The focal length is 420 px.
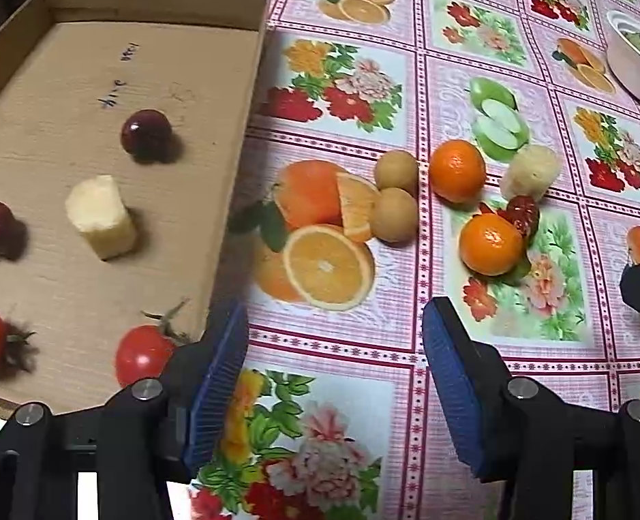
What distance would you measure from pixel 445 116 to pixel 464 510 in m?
0.246

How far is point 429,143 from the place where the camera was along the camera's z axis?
26.1cm

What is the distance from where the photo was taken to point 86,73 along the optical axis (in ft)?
0.808

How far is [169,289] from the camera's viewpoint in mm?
192

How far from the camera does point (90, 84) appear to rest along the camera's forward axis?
24.2 cm

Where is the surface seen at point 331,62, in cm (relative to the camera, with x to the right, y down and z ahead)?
(0.8, -14.5, 28.5)

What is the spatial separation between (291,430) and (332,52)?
259mm

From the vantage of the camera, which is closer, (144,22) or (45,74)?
(45,74)

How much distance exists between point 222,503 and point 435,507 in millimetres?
93

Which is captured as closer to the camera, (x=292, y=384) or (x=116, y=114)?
(x=292, y=384)

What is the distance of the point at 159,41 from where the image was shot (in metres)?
0.270

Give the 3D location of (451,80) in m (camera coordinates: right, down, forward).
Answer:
(0.103, -0.138, 0.294)

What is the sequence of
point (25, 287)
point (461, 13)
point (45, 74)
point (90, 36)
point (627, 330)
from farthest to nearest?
1. point (461, 13)
2. point (90, 36)
3. point (45, 74)
4. point (627, 330)
5. point (25, 287)

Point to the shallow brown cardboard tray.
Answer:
(240, 107)

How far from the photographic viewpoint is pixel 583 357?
20.3 centimetres

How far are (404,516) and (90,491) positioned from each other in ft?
0.450

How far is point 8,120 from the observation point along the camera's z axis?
220 mm

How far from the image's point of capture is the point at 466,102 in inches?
11.23
